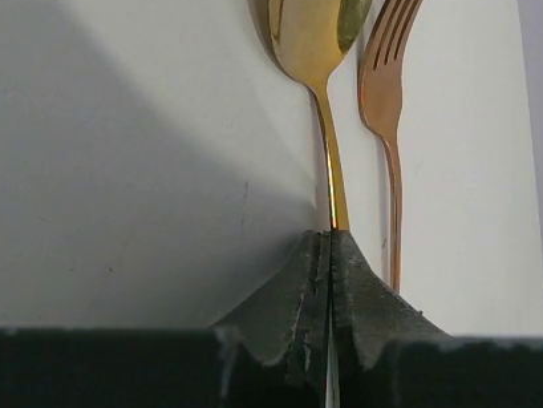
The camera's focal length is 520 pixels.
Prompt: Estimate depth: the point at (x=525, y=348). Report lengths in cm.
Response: About 3.2 centimetres from the camera.

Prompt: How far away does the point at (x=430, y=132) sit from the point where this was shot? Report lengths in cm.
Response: 19.7 centimetres or so.

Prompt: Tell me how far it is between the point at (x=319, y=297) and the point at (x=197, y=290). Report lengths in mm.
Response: I get 38 millimetres.

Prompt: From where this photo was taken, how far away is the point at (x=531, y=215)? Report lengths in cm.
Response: 35.4 centimetres, roughly.

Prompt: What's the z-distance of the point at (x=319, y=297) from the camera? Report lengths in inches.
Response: About 3.7 inches.

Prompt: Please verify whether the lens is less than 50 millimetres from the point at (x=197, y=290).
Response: No.

